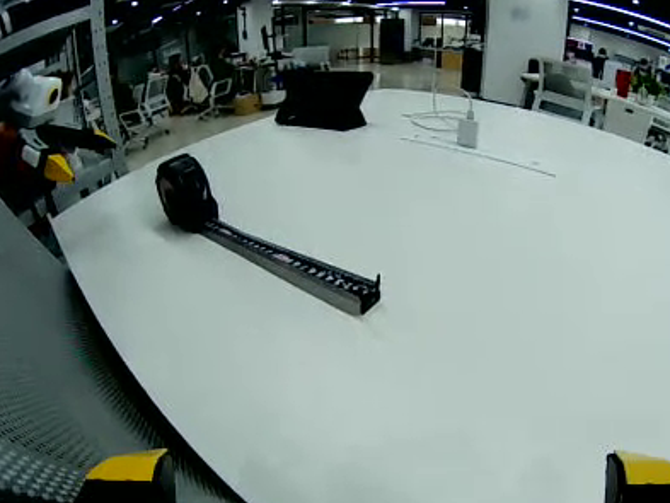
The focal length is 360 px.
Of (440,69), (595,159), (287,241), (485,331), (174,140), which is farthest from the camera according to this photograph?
(440,69)

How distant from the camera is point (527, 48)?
4.442 meters

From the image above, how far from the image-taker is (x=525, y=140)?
0.679 m

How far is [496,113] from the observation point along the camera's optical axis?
3.015ft

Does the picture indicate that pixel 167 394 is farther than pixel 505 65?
No

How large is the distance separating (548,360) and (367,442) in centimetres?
14.2

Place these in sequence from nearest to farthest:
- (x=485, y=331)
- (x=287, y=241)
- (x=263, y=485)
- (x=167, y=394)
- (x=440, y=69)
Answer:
(x=263, y=485)
(x=167, y=394)
(x=485, y=331)
(x=287, y=241)
(x=440, y=69)

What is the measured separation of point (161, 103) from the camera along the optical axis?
4.081 m

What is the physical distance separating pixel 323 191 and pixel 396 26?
6514mm

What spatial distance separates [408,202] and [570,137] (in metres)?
0.629

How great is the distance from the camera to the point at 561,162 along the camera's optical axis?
1.869 feet

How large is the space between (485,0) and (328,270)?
6270 millimetres

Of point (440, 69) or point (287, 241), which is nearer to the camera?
point (287, 241)

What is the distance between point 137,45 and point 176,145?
304.9 cm

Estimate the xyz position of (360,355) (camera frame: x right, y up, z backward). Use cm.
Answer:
(1.7, -7.2, -24.2)

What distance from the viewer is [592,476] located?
5.47 inches

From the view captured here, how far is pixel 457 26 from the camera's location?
17.083 feet

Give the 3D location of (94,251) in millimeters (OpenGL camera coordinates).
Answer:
(-331, 9, -418)

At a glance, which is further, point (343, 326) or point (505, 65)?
point (505, 65)

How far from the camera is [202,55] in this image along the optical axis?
5157 millimetres

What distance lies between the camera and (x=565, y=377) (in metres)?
0.202

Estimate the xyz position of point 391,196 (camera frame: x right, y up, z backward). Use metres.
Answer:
(0.070, 0.069, -0.449)

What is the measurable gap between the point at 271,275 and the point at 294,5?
6.763 metres
